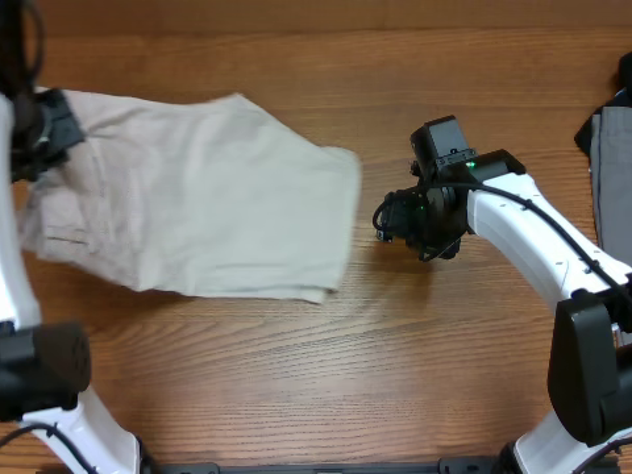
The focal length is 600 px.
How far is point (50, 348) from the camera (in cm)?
44.7
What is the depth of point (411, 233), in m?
0.790
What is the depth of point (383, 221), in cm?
80.7
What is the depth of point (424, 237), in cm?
78.1
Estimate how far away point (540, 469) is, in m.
0.638
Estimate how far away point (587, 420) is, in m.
0.466
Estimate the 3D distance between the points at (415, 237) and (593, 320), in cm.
35.5
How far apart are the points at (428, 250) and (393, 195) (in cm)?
8.8
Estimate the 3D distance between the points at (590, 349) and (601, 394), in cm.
3.8
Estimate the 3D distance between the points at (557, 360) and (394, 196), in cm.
36.0
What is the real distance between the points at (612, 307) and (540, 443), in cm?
21.1
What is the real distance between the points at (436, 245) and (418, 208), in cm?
6.1
